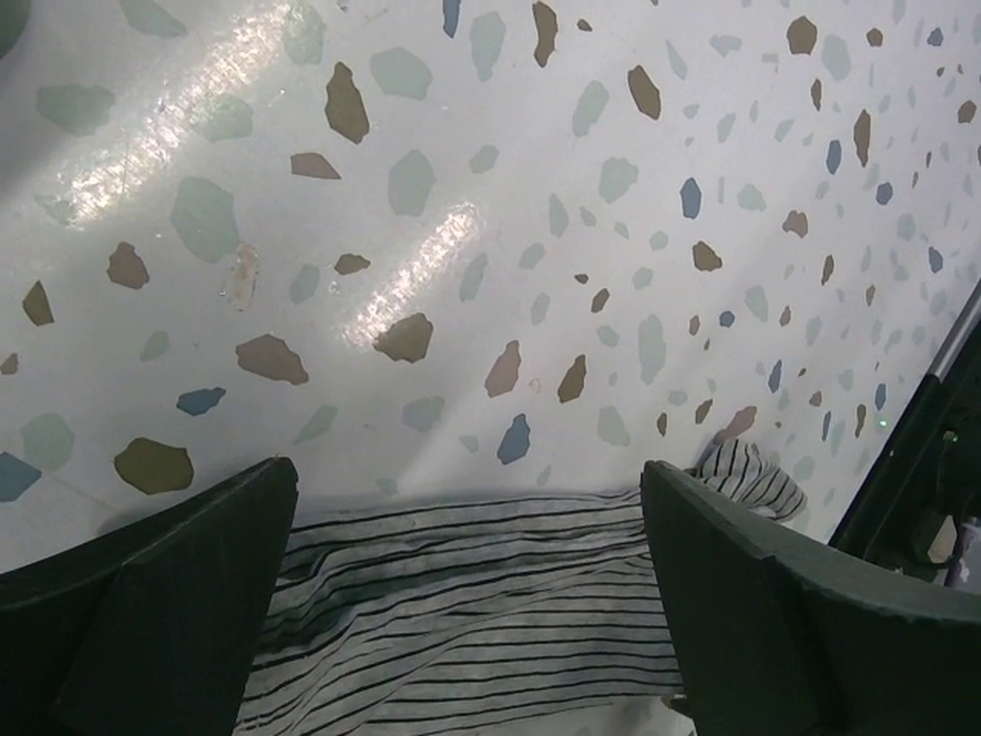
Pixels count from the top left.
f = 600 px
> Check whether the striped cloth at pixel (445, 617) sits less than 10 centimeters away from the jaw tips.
yep
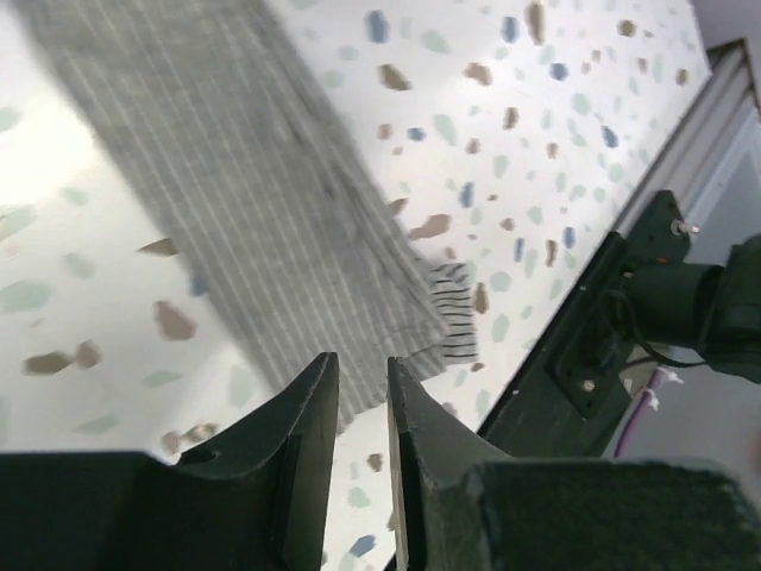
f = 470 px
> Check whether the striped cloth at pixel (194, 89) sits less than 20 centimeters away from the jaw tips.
yep
